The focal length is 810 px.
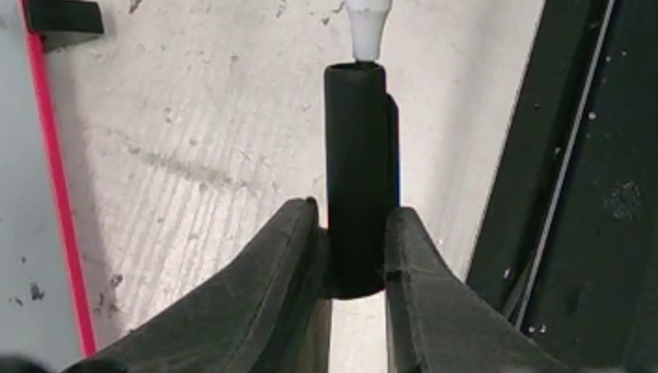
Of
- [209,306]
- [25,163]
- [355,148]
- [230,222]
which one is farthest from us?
[230,222]

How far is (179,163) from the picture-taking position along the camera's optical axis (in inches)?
12.50

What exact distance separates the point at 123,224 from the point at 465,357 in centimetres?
25.4

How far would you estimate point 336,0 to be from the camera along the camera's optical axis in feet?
1.053

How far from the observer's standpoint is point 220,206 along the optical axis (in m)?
0.316

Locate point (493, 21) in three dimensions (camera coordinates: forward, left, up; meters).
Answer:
(0.320, -0.067, 0.067)

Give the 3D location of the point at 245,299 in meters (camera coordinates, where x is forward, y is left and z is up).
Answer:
(0.097, 0.010, -0.013)

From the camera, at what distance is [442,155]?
0.317 m

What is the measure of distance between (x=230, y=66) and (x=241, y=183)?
0.047 m

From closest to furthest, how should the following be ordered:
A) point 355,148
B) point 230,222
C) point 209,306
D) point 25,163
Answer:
1. point 209,306
2. point 355,148
3. point 25,163
4. point 230,222

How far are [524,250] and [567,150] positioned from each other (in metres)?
0.044

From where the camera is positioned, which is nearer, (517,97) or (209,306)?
(209,306)

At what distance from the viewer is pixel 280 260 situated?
0.112 meters

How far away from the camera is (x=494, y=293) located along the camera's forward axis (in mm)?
315

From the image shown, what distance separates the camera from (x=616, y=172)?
0.315m

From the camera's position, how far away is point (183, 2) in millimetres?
322

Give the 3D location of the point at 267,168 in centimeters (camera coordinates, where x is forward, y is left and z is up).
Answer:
(31.7, 2.3, 0.7)

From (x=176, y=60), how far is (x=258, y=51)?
32mm

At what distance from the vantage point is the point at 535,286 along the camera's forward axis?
0.314 meters

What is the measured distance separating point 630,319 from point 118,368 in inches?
10.77

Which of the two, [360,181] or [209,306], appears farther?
[360,181]

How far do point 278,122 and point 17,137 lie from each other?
0.094m
